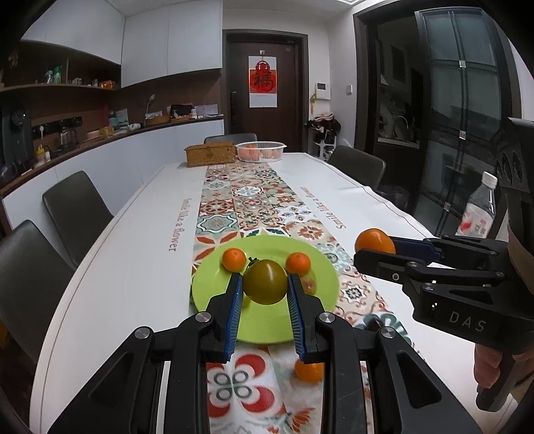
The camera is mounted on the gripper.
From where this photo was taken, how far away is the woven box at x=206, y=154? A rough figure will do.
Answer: Around 96 cm.
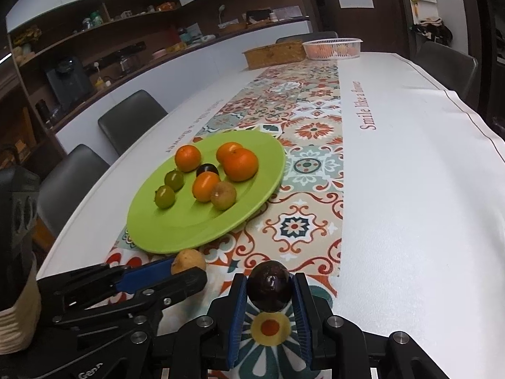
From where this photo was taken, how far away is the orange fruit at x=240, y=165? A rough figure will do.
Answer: Around 23 cm.
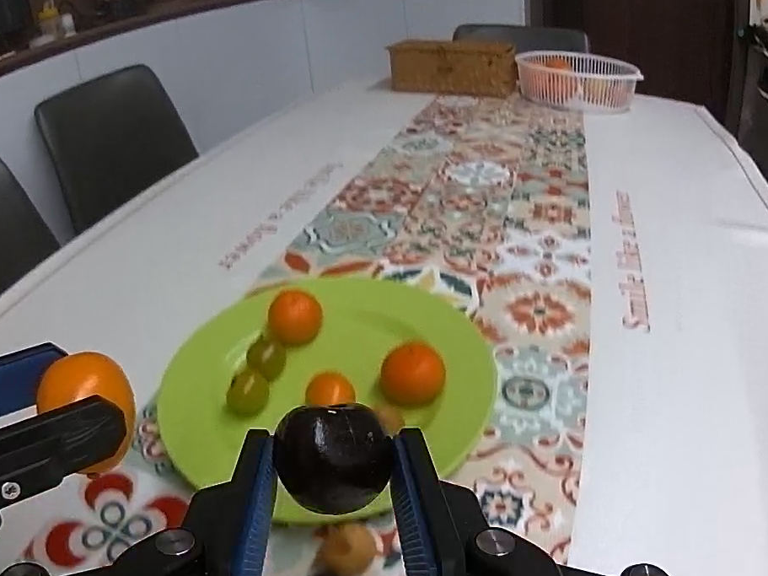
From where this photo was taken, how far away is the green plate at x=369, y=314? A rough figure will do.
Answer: Around 39 cm.
